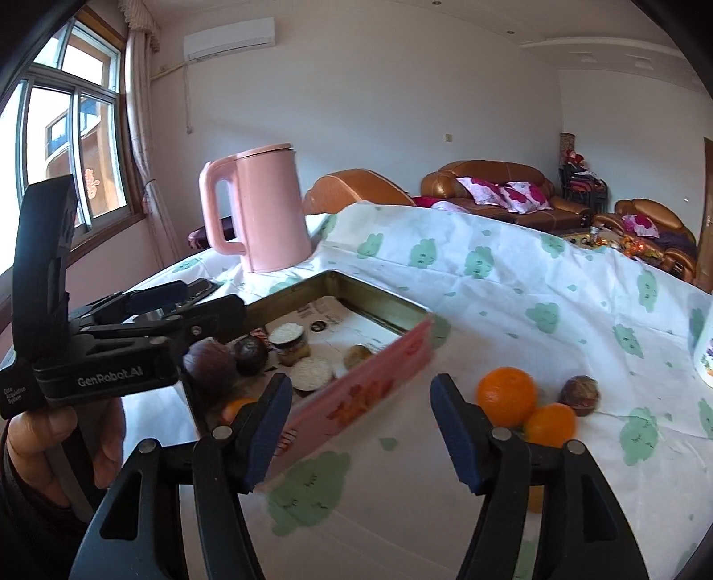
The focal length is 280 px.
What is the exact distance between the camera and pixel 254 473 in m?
0.06

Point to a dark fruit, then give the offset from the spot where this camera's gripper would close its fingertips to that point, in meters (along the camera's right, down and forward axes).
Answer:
(579, 395), offset (0.169, 0.032, 0.023)

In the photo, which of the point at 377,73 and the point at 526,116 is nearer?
the point at 377,73

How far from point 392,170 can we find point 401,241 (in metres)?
2.36

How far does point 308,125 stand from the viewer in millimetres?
1992

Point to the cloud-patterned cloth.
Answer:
(513, 277)

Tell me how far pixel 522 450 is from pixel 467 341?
0.20 metres

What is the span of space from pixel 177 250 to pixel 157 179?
0.71 m

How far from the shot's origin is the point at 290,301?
0.30 m

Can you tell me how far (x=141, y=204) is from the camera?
1469 millimetres

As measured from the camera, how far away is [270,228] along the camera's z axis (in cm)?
42.8

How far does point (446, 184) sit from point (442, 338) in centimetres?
250.1

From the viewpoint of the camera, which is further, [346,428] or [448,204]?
[448,204]

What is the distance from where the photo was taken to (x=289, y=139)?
2004 millimetres

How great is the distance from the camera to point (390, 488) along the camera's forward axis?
0.14m

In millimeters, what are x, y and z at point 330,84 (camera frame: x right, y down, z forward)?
(-266, -2012, 1852)

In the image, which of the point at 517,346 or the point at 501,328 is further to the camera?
the point at 501,328

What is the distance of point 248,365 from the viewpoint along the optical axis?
0.23m

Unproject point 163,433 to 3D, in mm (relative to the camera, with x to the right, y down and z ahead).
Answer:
(-173, 111, 176)
